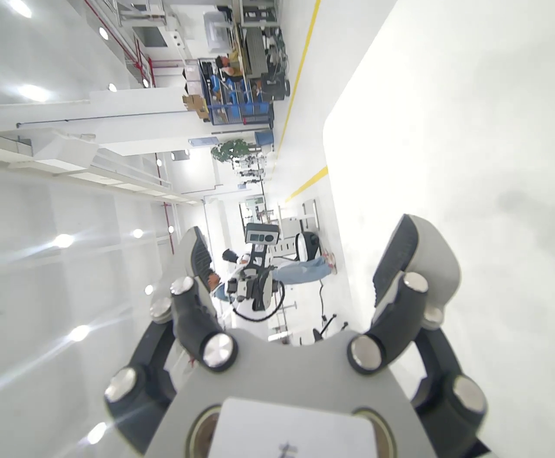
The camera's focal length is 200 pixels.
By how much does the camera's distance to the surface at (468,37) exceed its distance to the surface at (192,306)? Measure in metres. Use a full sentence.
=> The range offset of the surface at (468,37) beyond the surface at (192,306) is 0.12 m.
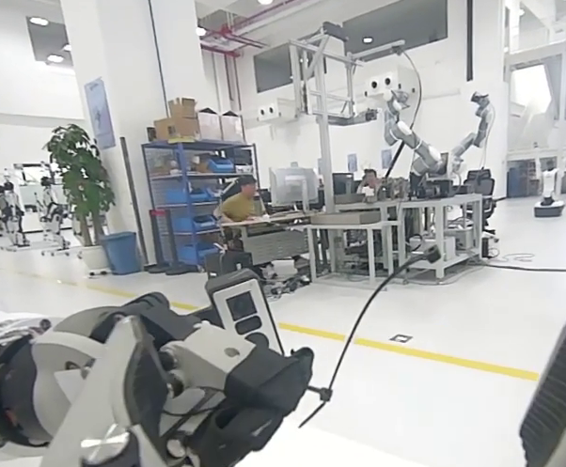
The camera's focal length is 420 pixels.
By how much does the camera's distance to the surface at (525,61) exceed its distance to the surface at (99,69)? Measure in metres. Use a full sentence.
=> The range offset of the surface at (525,61) beyond the surface at (99,69) is 1.29 m.
